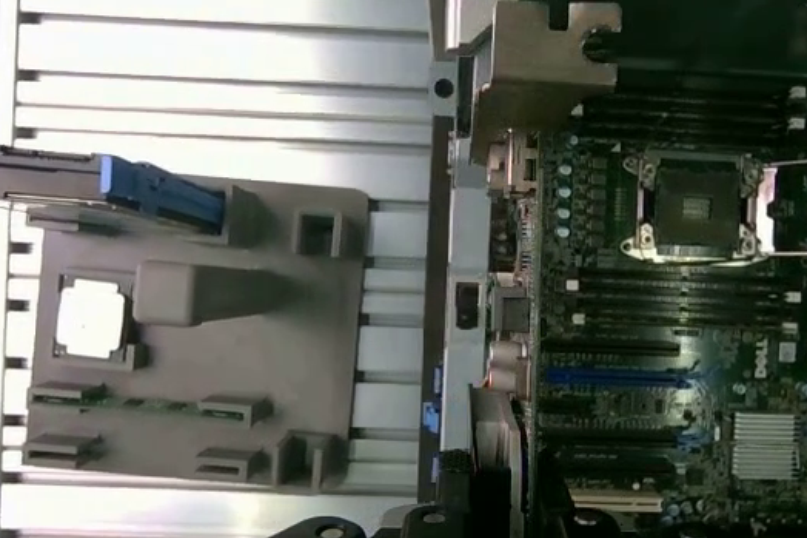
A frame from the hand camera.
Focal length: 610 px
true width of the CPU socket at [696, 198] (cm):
8.0
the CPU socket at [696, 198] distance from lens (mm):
408
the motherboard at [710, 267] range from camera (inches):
16.1
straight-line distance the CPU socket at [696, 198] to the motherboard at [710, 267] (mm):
48
